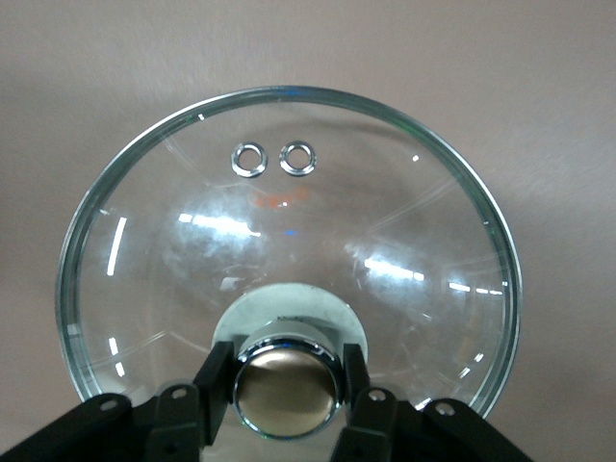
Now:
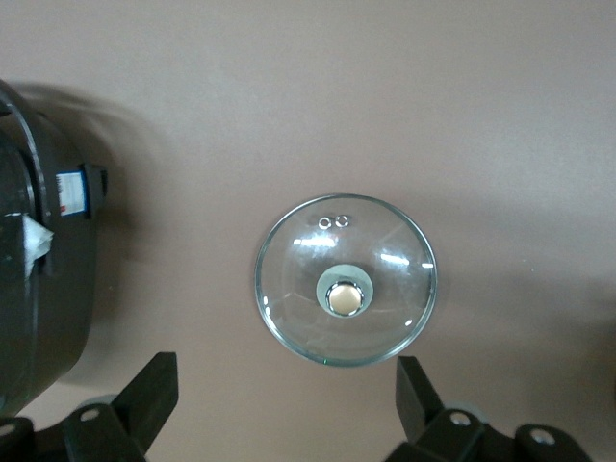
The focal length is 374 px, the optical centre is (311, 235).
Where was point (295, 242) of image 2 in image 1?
[190, 223]
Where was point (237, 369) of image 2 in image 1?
hidden
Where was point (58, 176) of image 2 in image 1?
out of view
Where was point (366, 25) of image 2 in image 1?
out of view
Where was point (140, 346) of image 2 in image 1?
out of view
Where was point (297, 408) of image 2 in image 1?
out of view
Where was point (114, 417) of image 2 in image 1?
on the gripper
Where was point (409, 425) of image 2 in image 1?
on the gripper
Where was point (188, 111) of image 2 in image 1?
out of view
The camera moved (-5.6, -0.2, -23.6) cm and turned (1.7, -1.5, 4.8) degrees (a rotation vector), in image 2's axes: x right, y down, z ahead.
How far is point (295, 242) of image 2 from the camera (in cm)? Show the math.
In image 1: (190, 223)
Lens distortion: small
With the camera's turn undone = (190, 223) rotated by (-1.7, 1.5, -4.8) degrees = (201, 244)
Disparity in x = 201 − 295 = -94 px
Pixels from centre = 201 − 311 = -110 px
Depth = (focal length × move right − pixels from centre × move ahead) / disparity = (374 × (-5.6) − (-110) × (-23.6)) / (-94) = (-2094.4 − 2596) / (-94) = -4690.4 / (-94) = 49.9 cm
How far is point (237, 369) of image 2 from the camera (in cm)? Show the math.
In image 1: hidden, so can't triangulate
Depth ≈ 53.4 cm
